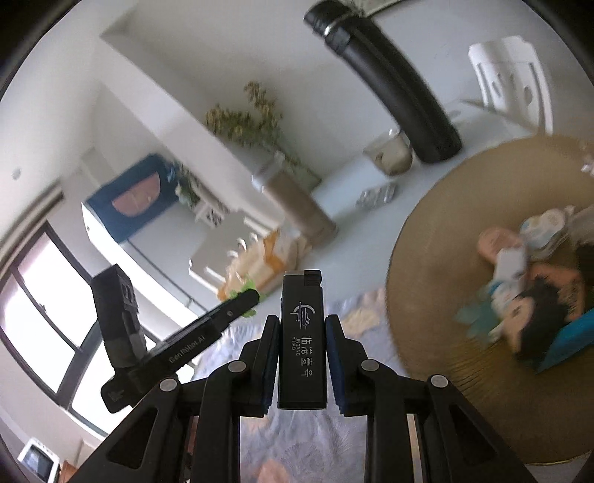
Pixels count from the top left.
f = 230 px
Of the point at (384,215) and the lighter seen at (302,334), which one is farther from the camera?
Answer:
The point at (384,215)
how much behind the point at (436,157) is the point at (124,203)
Give it in inches.
Answer:
20.8 in
How far would I have to move to get from the lighter seen at (302,334) to the point at (425,243) in a straight line? Give it in inches.
Answer:
5.8 in
Give me the direct distance from the point at (384,215) to the point at (436,157). Give it in inches.
Answer:
6.6 in
Is the point at (425,243) further back in the scene than the point at (269,371)? True or false?
Answer:
True
From the camera, how far is the point at (436,158)? Give it in inches.
Answer:
13.9 in
Are the camera and the point at (267,139) separated by more than 21 in? True or false?
Answer:
True
